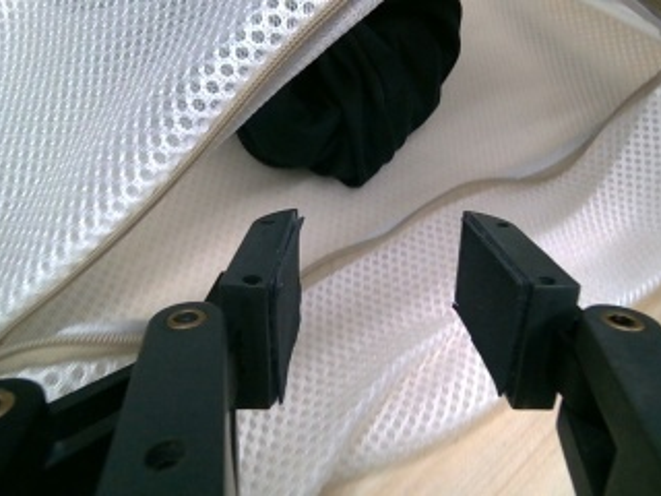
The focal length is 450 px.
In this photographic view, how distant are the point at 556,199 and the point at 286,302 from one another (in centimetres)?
17.4

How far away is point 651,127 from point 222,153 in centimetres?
21.2

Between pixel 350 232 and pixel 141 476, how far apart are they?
0.492 feet

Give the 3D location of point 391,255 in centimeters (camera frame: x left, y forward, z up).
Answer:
(-2.5, 18.2, -0.3)

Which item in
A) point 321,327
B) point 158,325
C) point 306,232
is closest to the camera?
point 158,325

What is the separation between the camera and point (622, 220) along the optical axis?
21.1 cm

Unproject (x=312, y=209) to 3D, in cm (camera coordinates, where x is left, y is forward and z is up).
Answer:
(0.7, 19.4, 1.6)

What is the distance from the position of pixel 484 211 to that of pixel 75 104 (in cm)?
16.9

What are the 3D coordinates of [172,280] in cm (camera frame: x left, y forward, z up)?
(5.9, 17.1, -1.2)

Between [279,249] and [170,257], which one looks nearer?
[279,249]

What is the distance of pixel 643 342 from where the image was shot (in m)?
0.066

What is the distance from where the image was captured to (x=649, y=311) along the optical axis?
18.7 centimetres

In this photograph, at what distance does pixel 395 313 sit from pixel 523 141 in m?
0.128

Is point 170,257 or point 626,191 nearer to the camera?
point 170,257

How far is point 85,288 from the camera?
16.5 cm

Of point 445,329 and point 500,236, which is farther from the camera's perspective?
point 445,329

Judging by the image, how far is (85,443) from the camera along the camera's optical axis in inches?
2.42

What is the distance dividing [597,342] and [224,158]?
0.172 meters

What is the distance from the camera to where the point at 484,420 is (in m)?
0.153

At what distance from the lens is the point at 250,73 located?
0.130 m

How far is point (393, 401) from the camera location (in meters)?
0.155

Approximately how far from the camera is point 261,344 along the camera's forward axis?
0.261 ft

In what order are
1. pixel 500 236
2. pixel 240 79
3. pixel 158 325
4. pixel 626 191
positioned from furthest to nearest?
pixel 626 191 > pixel 240 79 > pixel 500 236 > pixel 158 325
